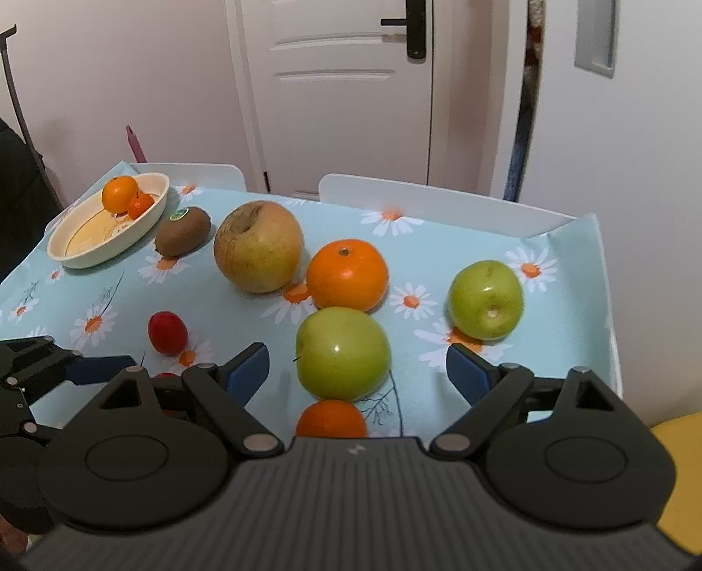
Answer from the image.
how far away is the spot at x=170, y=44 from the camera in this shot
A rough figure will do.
80 cm

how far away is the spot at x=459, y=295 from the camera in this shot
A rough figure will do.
20 cm

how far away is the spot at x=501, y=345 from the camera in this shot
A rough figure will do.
21 cm

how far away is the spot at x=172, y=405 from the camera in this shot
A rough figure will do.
8 cm

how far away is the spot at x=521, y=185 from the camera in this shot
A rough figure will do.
33 cm

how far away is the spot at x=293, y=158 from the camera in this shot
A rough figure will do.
137 cm

